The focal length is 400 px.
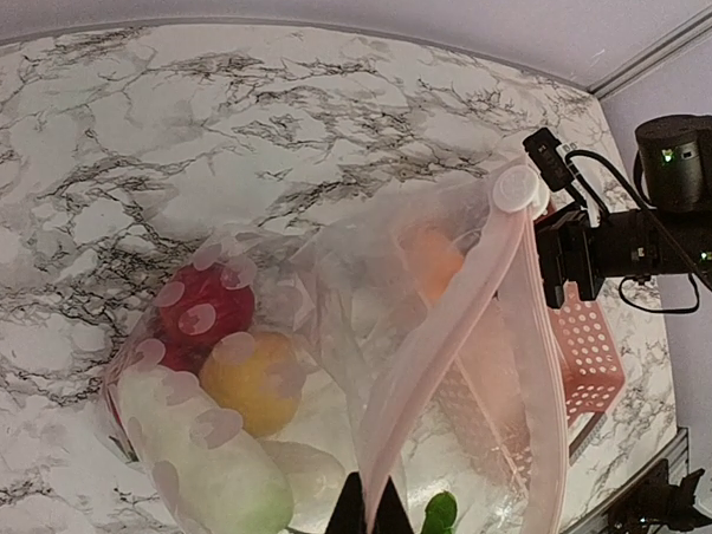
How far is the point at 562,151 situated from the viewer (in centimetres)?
29.2

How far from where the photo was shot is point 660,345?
56.9cm

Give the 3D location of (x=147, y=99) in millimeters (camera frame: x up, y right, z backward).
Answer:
(172, -213, -346)

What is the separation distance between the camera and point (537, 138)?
0.985 feet

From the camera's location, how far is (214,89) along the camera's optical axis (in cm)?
37.6

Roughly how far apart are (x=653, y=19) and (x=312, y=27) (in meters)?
0.58

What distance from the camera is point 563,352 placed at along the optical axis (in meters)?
0.43

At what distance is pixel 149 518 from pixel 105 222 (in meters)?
0.26

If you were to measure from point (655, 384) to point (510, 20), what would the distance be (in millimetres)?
651

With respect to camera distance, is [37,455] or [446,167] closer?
[37,455]

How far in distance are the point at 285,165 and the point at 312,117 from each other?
7.0cm

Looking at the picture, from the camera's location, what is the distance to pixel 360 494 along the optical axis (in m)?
0.08

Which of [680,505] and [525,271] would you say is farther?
[680,505]

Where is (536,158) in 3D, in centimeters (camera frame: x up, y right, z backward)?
(9.2, 15.1, -30.6)

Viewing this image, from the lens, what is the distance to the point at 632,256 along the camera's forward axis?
10.55 inches

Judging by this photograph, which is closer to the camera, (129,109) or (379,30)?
(129,109)

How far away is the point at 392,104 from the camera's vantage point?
45.3 centimetres
